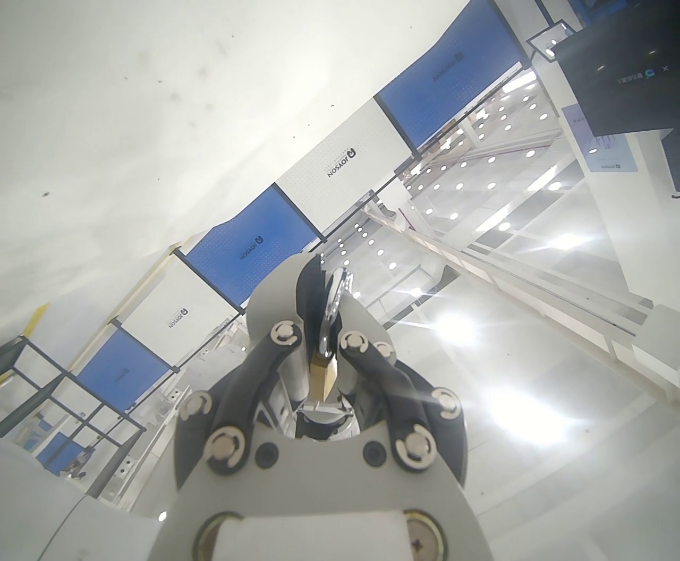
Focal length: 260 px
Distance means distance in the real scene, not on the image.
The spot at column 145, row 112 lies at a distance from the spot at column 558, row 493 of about 6.86 meters.
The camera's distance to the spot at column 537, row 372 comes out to 4.58 meters.
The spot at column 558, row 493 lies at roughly 4.01 meters from the camera.
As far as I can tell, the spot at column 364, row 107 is 2.59 meters from the camera.
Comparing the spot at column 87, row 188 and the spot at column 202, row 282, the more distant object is the spot at column 202, row 282.
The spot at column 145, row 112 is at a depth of 0.11 meters.
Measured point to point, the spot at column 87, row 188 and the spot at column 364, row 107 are 3.07 meters apart.
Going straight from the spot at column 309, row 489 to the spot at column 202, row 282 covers 3.82 meters.
